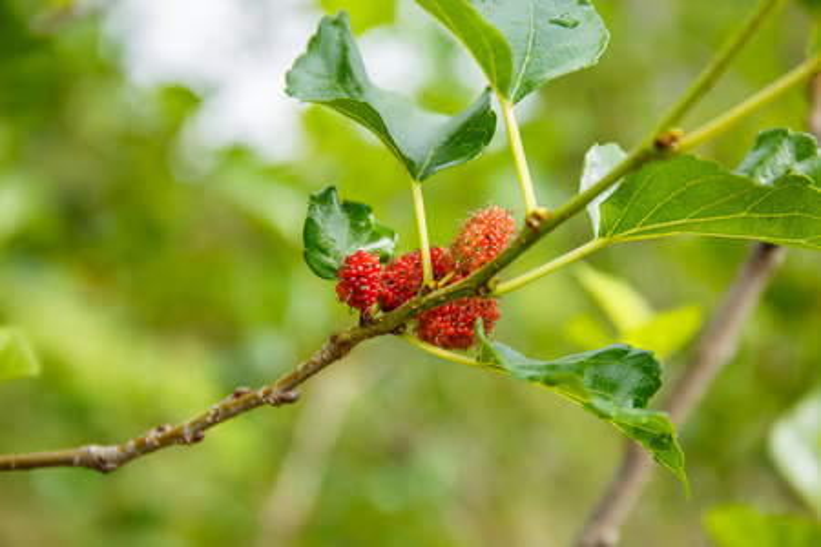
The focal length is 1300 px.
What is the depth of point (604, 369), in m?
0.283
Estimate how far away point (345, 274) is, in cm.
29.9
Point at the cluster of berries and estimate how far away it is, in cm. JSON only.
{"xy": [444, 270], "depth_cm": 29.6}
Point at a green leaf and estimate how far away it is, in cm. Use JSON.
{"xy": [387, 108], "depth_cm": 33.3}
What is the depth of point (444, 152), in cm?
31.2
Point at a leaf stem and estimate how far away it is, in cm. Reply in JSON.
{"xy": [519, 155], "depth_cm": 28.4}
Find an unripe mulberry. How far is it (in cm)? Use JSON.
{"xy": [457, 323], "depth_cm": 29.0}
